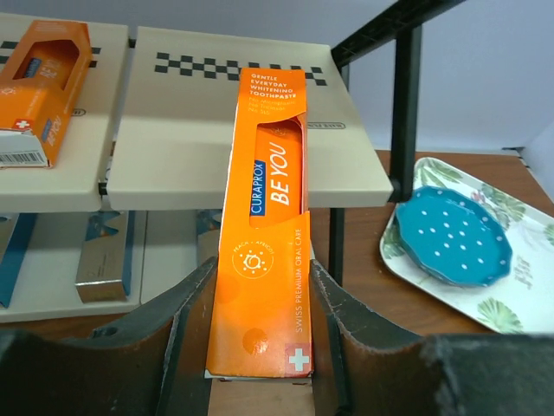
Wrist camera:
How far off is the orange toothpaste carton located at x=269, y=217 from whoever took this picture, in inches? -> It's roughly 5.6in from the lens.
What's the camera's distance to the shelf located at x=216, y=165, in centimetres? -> Depth: 27.1cm.
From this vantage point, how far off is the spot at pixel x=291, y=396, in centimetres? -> About 38.9cm from the camera.
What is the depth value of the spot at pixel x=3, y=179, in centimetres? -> Maybe 22.7cm.
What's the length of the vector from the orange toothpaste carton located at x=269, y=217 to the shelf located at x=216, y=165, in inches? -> Just about 5.7in.
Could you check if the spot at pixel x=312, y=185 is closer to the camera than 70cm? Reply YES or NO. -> YES
